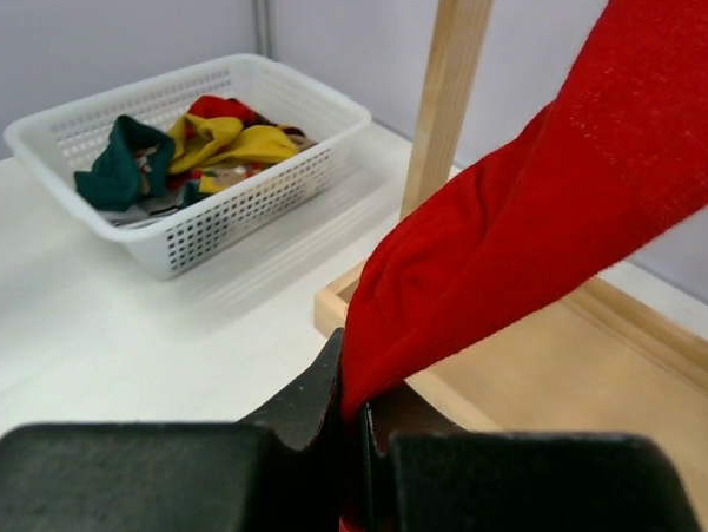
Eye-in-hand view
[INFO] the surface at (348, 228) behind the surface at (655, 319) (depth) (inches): 5.6
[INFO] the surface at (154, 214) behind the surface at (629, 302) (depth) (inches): 3.8
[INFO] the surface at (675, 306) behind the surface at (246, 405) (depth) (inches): 4.7
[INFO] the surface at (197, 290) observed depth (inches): 19.5
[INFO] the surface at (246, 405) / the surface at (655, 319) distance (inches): 15.7
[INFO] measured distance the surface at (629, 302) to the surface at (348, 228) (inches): 12.8
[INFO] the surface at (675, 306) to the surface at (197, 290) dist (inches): 21.5
